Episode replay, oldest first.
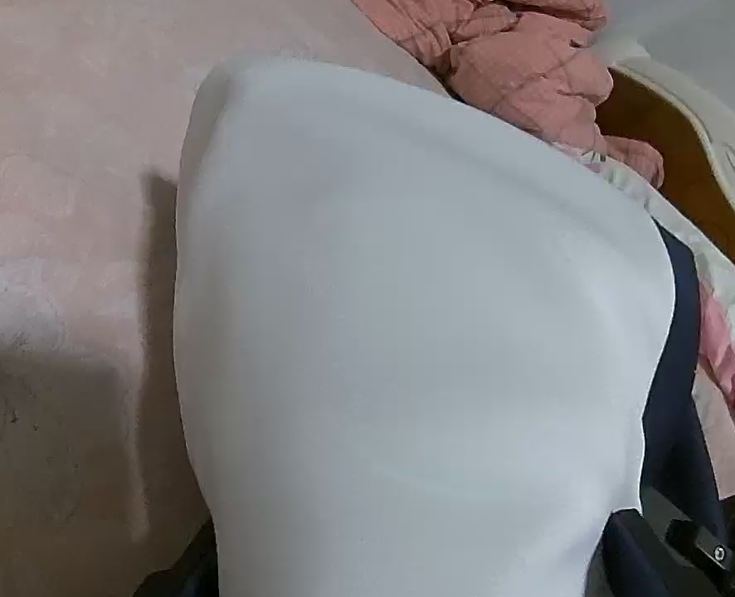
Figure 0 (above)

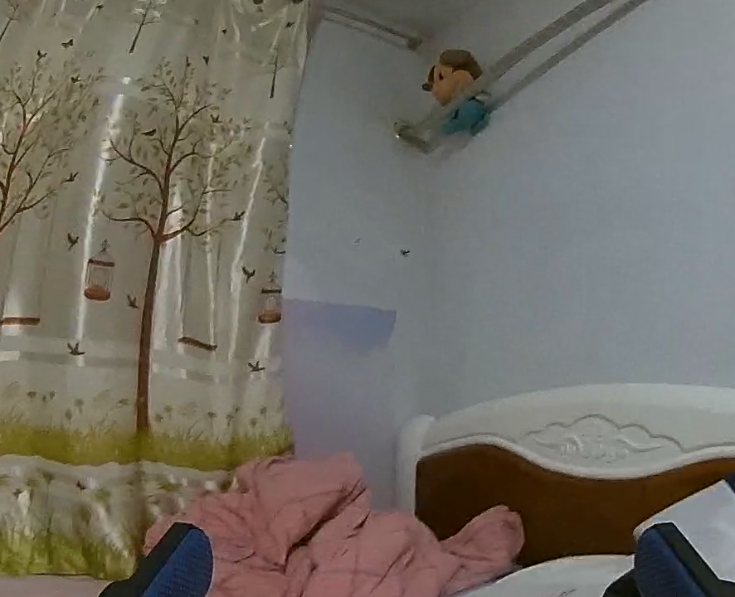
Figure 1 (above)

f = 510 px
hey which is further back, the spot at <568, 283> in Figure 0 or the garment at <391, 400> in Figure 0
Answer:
the spot at <568, 283> in Figure 0
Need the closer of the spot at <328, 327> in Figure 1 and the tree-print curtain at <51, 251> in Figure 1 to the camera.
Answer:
the tree-print curtain at <51, 251> in Figure 1
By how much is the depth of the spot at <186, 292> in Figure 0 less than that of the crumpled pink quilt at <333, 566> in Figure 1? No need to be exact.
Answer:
778 mm
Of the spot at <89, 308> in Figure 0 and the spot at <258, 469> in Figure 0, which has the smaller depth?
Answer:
the spot at <258, 469> in Figure 0
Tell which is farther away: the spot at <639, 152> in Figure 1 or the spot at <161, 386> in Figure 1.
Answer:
the spot at <161, 386> in Figure 1
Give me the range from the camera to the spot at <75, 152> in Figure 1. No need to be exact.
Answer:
about 1223 mm
